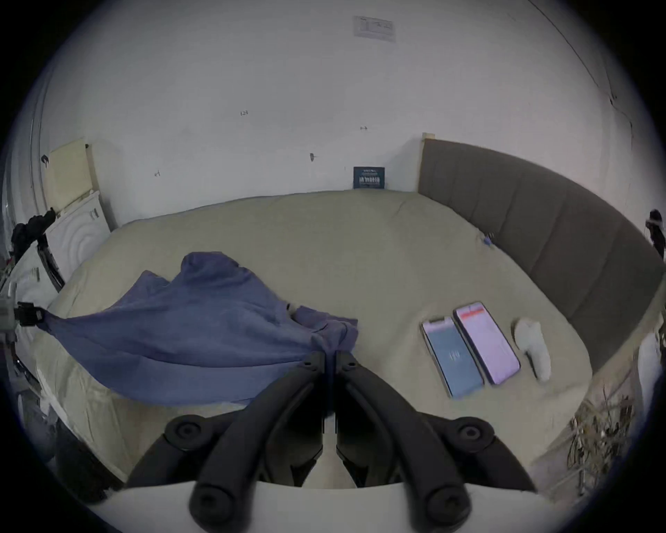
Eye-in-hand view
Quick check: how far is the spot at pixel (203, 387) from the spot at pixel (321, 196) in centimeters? 87 centimeters
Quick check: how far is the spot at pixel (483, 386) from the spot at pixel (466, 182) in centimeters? 67 centimeters
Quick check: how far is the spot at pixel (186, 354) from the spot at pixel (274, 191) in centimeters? 96 centimeters
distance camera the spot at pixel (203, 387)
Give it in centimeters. 19 centimeters
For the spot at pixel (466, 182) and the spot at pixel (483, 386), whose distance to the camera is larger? the spot at pixel (466, 182)
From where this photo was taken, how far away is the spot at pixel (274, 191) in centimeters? 100 centimeters
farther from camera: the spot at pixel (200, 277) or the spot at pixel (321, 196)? the spot at pixel (321, 196)
